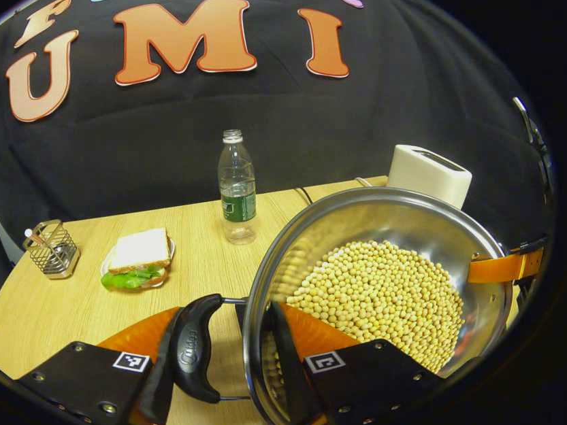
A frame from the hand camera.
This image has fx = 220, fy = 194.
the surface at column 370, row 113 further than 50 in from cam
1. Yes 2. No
2. No
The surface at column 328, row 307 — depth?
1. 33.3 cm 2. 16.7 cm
2. 16.7 cm
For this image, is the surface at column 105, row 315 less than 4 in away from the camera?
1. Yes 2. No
2. No
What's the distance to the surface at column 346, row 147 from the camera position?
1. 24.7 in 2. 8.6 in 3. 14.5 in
1. 24.7 in
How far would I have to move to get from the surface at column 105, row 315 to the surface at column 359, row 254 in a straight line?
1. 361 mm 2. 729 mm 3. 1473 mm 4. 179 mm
1. 361 mm
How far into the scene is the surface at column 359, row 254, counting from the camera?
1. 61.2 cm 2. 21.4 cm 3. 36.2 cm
2. 21.4 cm
